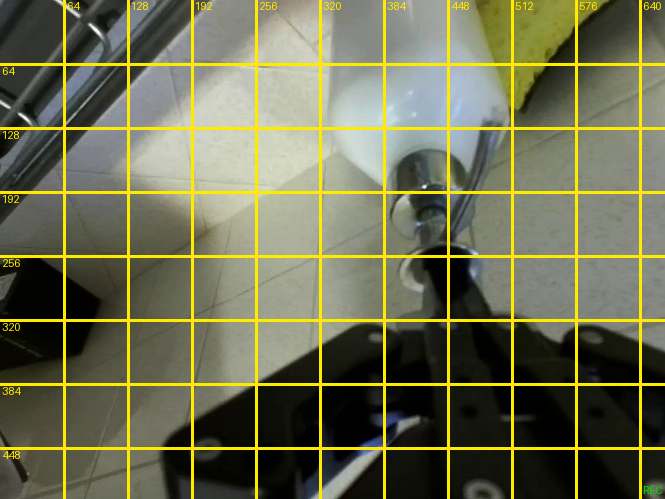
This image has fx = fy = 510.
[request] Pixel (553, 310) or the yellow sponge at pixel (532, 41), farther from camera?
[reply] the yellow sponge at pixel (532, 41)
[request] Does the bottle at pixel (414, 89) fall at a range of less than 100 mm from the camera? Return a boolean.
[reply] false
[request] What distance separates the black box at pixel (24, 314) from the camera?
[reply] roughly 485 mm
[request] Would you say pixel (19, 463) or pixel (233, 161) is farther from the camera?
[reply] pixel (233, 161)
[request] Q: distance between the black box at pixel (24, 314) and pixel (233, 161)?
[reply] roughly 261 mm
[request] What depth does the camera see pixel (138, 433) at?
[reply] roughly 381 mm
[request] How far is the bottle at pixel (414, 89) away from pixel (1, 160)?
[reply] roughly 293 mm
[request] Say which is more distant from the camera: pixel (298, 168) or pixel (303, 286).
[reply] pixel (298, 168)
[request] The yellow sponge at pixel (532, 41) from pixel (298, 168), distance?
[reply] roughly 207 mm
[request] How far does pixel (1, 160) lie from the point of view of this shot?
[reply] roughly 342 mm
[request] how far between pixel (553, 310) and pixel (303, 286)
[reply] roughly 169 mm
